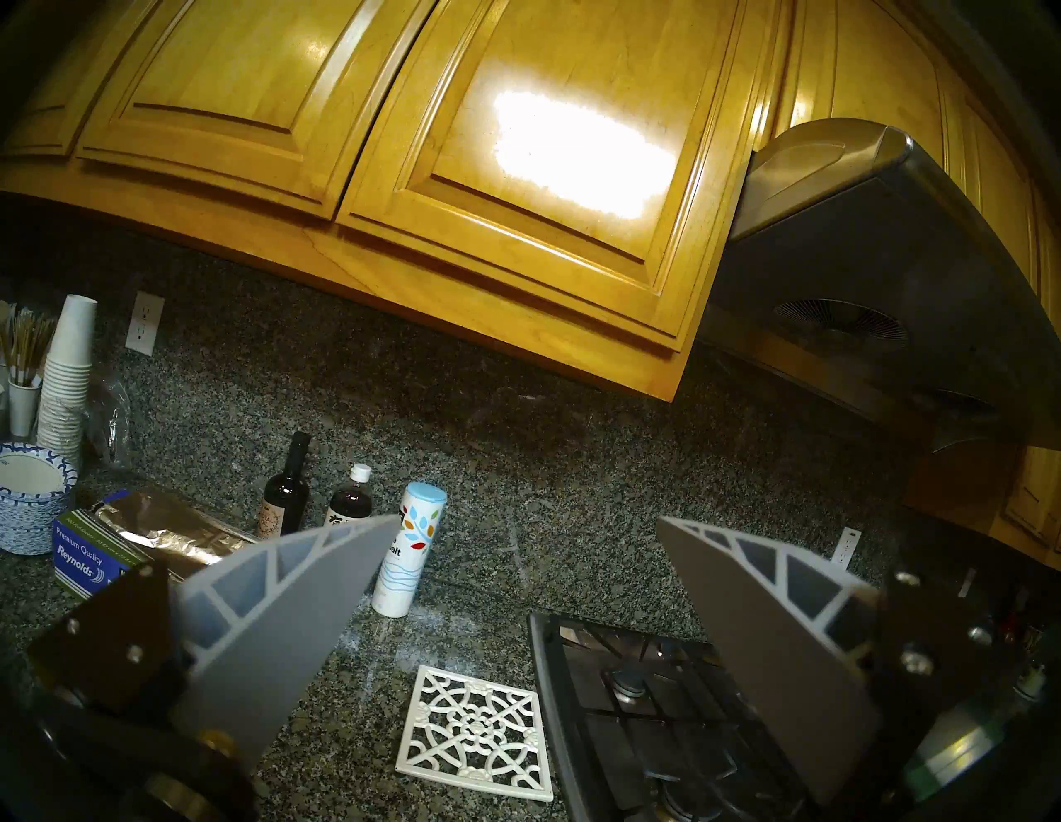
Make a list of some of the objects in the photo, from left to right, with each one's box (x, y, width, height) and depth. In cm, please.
1. white electrical outlet: [125, 291, 40, 66]; 63.5 cm
2. dark glass bottle: [257, 431, 53, 107]; 63.3 cm
3. dark glass bottle: [325, 464, 47, 61]; 63.3 cm
4. wooden cabinet: [337, 0, 447, 351]; 42.2 cm
5. white salt canister: [371, 482, 76, 136]; 60.4 cm
6. white decorative trivet: [396, 665, 157, 136]; 42.5 cm
7. black gas stove: [529, 613, 288, 209]; 50.5 cm
8. white electrical outlet: [831, 527, 31, 42]; 90.2 cm

